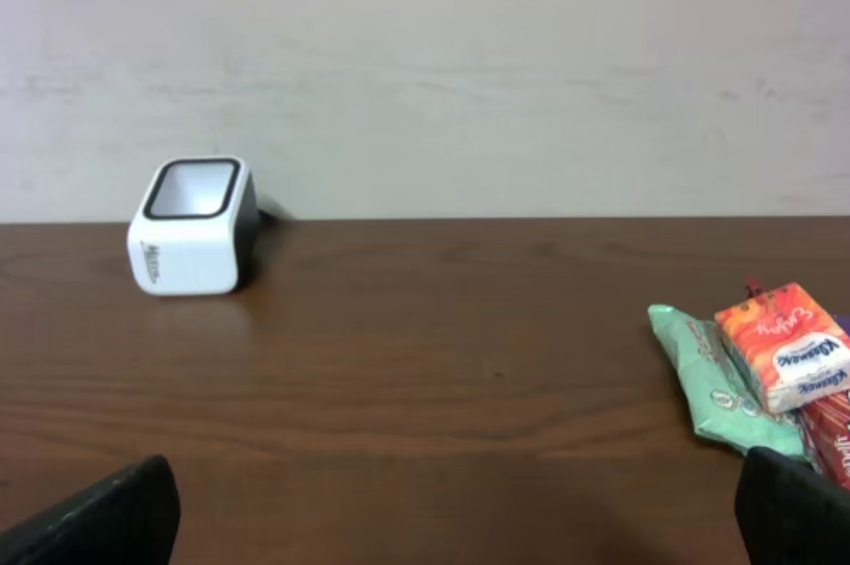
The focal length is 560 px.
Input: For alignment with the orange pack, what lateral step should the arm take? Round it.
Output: Right 19 centimetres.
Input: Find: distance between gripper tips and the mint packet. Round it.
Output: 27 centimetres.
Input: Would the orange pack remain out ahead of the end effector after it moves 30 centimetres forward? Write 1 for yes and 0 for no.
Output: 0
